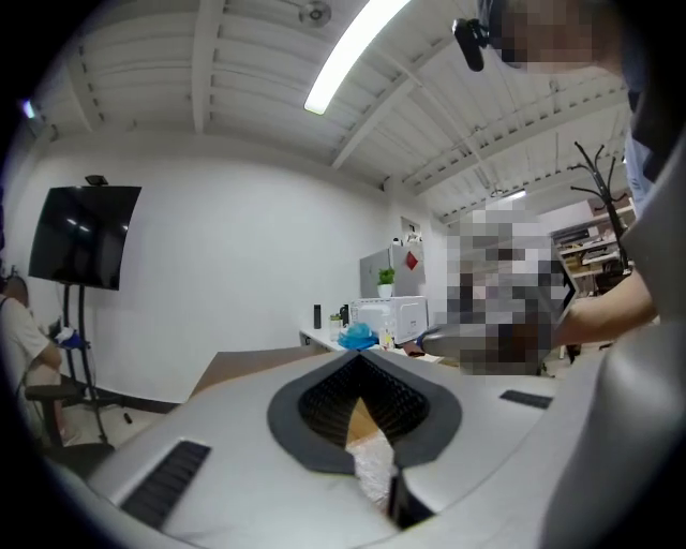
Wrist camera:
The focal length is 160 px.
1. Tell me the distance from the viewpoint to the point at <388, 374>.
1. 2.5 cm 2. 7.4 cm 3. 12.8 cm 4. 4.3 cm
2
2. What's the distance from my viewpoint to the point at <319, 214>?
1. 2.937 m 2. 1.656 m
2
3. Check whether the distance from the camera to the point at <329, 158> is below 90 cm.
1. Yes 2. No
2
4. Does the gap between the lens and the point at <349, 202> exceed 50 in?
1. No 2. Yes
2
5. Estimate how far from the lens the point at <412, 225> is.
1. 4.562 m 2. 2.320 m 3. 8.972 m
2
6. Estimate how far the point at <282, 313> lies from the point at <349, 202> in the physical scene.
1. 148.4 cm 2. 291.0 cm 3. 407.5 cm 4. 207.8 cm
1
